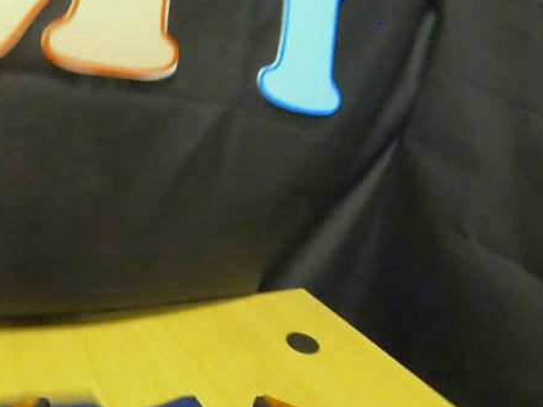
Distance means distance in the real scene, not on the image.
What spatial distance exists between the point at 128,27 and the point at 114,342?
36.4cm

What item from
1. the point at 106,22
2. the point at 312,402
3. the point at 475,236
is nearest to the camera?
the point at 106,22

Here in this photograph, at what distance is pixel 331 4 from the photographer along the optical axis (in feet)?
1.446

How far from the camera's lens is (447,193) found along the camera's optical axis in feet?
2.043

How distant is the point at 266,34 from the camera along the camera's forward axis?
401mm

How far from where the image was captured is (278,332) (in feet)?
1.626

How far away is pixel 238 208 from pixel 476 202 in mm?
407

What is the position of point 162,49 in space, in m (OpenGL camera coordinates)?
(-0.091, 0.167, -0.329)

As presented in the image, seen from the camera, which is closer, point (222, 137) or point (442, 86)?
point (222, 137)

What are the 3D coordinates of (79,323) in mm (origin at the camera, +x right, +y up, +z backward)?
(-212, -153, -377)

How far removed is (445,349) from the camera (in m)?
0.595

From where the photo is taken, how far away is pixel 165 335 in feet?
1.349

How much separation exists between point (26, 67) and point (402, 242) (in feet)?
2.069

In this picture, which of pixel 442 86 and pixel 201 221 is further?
pixel 442 86

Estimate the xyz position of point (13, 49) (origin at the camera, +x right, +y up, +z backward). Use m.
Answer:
(-0.189, 0.150, -0.238)

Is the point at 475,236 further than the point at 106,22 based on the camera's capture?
Yes

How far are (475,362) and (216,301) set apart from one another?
0.462m

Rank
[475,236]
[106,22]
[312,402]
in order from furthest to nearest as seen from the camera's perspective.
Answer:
1. [475,236]
2. [312,402]
3. [106,22]

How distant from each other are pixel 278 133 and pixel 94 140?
226 millimetres

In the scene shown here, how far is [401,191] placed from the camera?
2.206 feet

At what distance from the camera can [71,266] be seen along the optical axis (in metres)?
0.346

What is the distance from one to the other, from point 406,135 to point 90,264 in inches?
22.32

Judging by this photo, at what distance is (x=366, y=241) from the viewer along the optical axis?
0.701 meters
